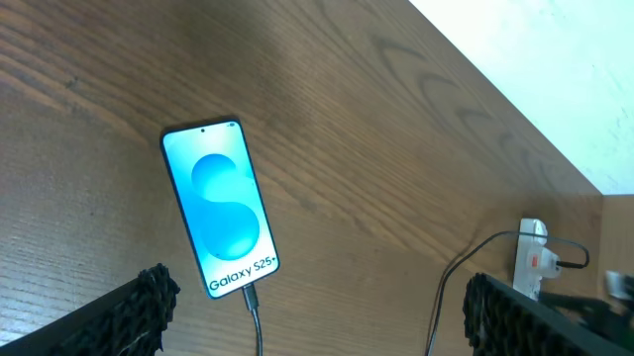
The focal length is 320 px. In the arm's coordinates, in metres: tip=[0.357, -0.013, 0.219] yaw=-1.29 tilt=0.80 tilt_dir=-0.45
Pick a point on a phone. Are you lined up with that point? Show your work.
Phone: pixel (205, 151)
Spot straight below the gripper: (169, 238)
Gap right in the picture ≈ 0.025 m
Gap up in the picture ≈ 0.078 m
Picture right, in the arm's axes = (cos(yaw), sin(yaw)) = (cos(-1.29), sin(-1.29)) = (0.277, -0.961)
Picture up, in the arm's axes = (-sin(yaw), cos(yaw)) = (0.961, 0.277)
Move = gap right · picture right + gap up · picture up = 0.025 · (0.277, -0.961) + 0.078 · (0.961, 0.277) = (0.082, -0.002) m
Target = tip + move = (0.357, -0.013) + (0.082, -0.002) = (0.439, -0.015) m
Distance to move = √(0.082² + (-0.002)²) = 0.082 m
Lined up (within 0.02 m)? 0.082 ≥ 0.02, so no
